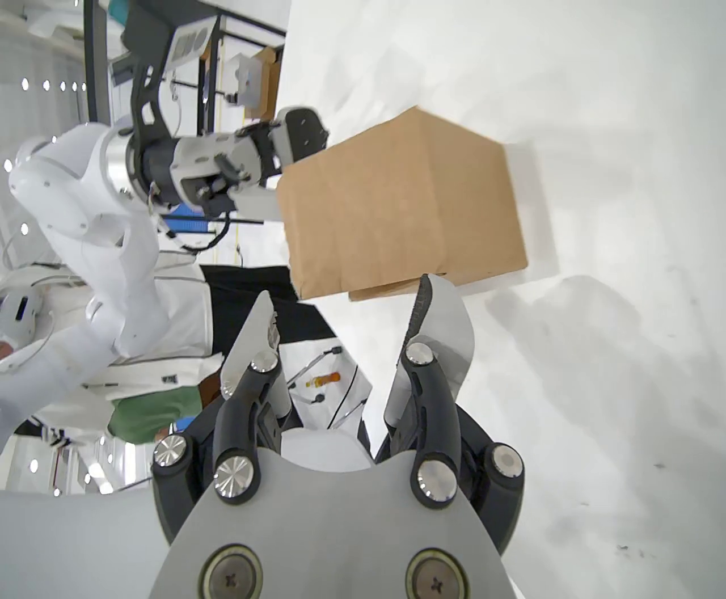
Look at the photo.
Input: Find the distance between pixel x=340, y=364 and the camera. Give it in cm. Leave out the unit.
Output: 155.2
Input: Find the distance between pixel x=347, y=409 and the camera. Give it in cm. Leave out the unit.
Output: 152.4
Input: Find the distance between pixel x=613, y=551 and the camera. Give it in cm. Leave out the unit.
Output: 12.4
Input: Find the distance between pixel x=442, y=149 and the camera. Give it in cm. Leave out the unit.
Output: 12.3
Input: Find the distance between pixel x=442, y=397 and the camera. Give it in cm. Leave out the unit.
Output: 7.1
